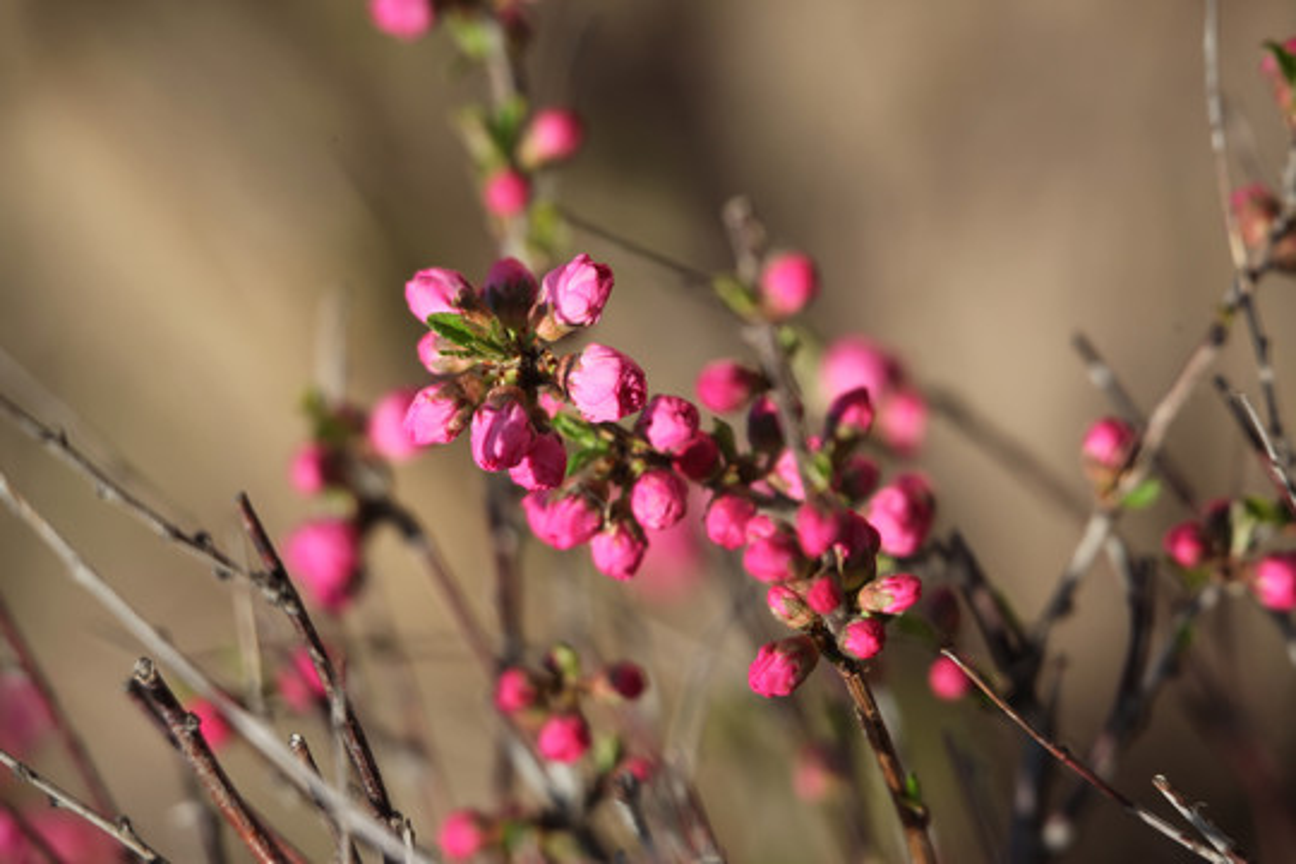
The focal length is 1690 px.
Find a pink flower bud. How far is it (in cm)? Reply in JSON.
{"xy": [325, 560], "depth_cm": 25.8}
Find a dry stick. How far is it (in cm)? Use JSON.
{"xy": [320, 666], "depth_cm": 18.7}
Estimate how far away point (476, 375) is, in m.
0.193
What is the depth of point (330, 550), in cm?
25.8
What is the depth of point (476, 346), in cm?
19.1
